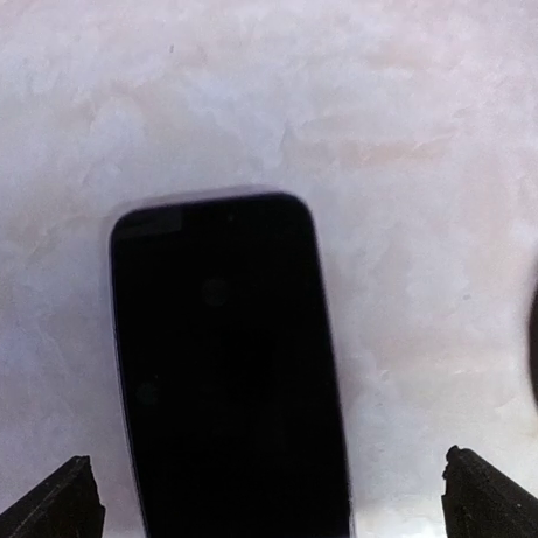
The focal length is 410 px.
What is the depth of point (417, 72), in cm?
17.0
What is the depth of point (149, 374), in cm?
12.7
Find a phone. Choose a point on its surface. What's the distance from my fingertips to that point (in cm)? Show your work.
Where the fingertips would meet: at (270, 481), depth ≈ 9.4 cm
Phone: at (222, 326), depth ≈ 13.1 cm
Ahead = object depth − fingertip depth = 13.1 − 9.4 = 3.7 cm
Right of the fingertips ≈ -1.5 cm
Down from the fingertips ≈ -3.5 cm
Total distance = √(ahead² + right² + down²) = √(3.7² + (-1.5)² + (-3.5)²) = 5.3 cm
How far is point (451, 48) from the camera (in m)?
0.176
